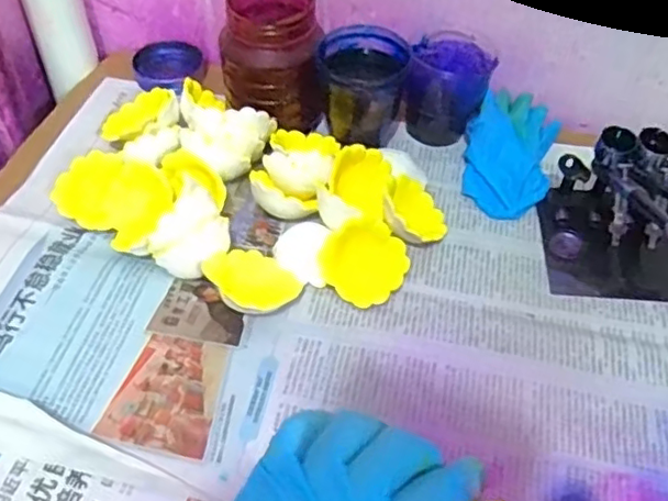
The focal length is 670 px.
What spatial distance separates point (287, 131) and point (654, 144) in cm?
27.7

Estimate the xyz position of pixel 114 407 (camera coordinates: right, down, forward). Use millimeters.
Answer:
(-132, 94, 402)

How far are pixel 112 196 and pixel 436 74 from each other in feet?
0.87

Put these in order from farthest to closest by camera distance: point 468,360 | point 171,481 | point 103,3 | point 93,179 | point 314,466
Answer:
point 103,3 → point 93,179 → point 468,360 → point 171,481 → point 314,466

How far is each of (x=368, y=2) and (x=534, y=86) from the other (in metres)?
0.16

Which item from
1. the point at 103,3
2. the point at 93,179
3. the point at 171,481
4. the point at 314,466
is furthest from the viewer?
the point at 103,3

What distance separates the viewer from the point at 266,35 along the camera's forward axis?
0.51 m

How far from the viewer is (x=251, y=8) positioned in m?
0.54

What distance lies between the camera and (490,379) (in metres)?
0.42

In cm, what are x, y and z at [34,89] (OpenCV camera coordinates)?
(-29.0, -15.6, 64.7)

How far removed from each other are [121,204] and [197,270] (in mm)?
93

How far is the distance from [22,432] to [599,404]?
34.4 centimetres

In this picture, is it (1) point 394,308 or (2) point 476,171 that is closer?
(1) point 394,308

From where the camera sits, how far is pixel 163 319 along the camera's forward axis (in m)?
0.44

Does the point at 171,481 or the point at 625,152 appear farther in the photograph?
the point at 625,152

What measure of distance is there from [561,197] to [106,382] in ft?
1.14

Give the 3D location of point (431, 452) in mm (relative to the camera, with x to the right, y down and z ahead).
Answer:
(42, 86, 285)

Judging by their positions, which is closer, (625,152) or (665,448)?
(665,448)

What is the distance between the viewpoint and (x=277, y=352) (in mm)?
425

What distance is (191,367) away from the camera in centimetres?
41.9

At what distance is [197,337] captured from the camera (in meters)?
0.43

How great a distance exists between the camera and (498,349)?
432 millimetres

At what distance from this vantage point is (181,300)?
17.85 inches
